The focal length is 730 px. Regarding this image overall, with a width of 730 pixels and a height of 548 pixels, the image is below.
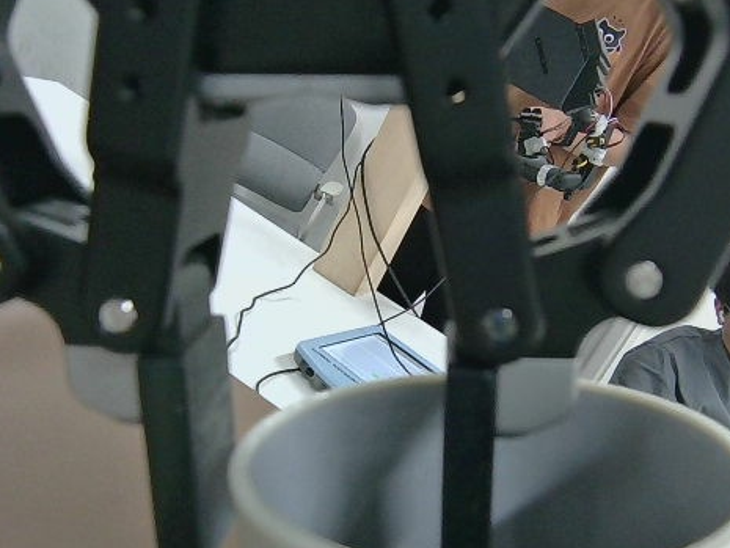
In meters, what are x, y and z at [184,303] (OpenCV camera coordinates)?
(-0.026, 0.004, 0.105)

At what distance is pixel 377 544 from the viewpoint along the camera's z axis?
0.475ft

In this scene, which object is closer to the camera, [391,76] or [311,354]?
[391,76]

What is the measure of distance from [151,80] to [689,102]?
6.4 centimetres

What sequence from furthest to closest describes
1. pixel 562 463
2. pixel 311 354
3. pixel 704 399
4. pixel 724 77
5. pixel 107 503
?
pixel 704 399 > pixel 311 354 > pixel 107 503 > pixel 562 463 > pixel 724 77

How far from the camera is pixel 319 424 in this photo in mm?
139

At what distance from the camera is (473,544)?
101mm

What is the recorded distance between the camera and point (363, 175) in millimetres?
1230

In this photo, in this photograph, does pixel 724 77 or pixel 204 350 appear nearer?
pixel 724 77

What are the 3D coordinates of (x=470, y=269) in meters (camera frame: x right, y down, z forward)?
(0.013, -0.001, 0.092)

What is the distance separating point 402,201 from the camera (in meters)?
1.211

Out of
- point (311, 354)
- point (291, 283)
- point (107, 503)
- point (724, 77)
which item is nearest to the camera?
point (724, 77)

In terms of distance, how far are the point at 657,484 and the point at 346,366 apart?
31.76 inches

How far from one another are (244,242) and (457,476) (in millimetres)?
1171

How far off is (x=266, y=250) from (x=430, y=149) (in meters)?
1.192

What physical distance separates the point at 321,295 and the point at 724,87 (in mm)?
1111

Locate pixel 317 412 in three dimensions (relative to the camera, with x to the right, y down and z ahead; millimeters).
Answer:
(-9, 27, 139)

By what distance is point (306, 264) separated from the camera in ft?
4.251

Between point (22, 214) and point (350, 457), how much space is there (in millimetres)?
74

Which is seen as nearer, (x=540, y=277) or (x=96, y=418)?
(x=540, y=277)

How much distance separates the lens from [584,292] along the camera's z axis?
9.2 centimetres

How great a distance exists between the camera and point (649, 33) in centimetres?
151.1

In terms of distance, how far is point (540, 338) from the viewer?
3.68 inches
